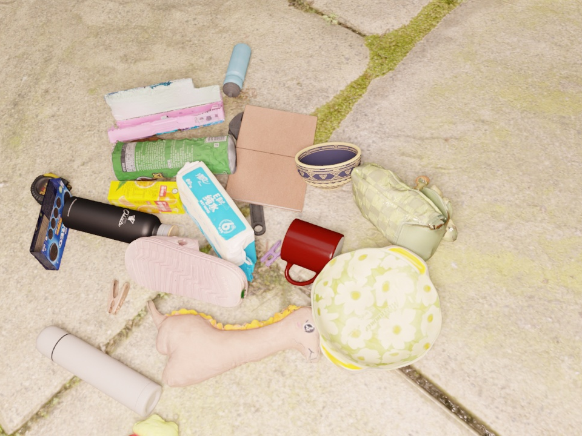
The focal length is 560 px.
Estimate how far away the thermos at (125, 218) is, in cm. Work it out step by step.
Edge pixels: (62, 208), (173, 234)
True span parallel to the image plane ~ 20.4 cm
Apparent span = sqrt((173 - 62)**2 + (234 - 208)**2) = 114 px
Depth = focal length * true span / apparent span = 560 * 20.4 / 114 = 100.2 cm
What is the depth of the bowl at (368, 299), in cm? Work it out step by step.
Edge pixels: (311, 307), (440, 308)
True span parallel to the image plane ~ 19.6 cm
Apparent span = sqrt((440 - 311)**2 + (308 - 307)**2) = 129 px
Depth = focal length * true span / apparent span = 560 * 19.6 / 129 = 85.1 cm
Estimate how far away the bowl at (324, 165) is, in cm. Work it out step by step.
Edge pixels: (295, 162), (361, 162)
True span parallel to the image plane ~ 11.5 cm
Apparent span = 361 - 295 = 66 px
Depth = focal length * true span / apparent span = 560 * 11.5 / 66 = 97.6 cm
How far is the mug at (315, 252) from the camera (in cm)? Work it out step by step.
Edge pixels: (316, 225), (295, 285)
True span parallel to the image plane ~ 10.5 cm
Apparent span = sqrt((316 - 295)**2 + (285 - 225)**2) = 64 px
Depth = focal length * true span / apparent span = 560 * 10.5 / 64 = 91.9 cm
